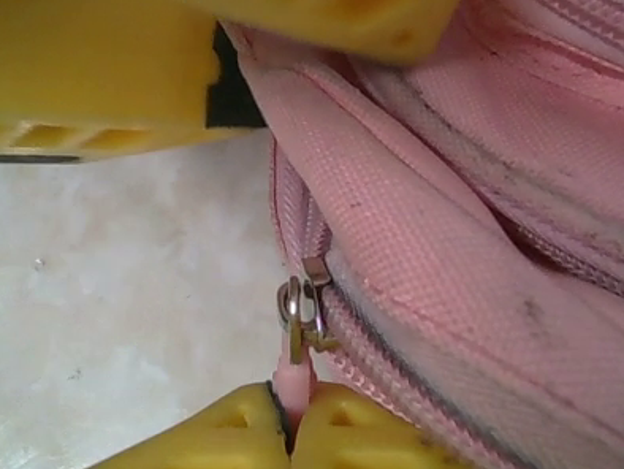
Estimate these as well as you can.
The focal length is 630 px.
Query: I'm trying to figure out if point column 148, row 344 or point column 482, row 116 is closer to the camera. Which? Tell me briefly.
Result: Point column 482, row 116 is in front.
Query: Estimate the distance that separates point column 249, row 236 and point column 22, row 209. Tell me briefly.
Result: Roughly 7.4 centimetres.
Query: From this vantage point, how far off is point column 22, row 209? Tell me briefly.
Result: Its depth is about 19.0 centimetres.
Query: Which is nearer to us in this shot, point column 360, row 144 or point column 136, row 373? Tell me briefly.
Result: Point column 360, row 144 is closest.
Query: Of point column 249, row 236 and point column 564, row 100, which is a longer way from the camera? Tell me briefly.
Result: Point column 249, row 236 lies farther out.
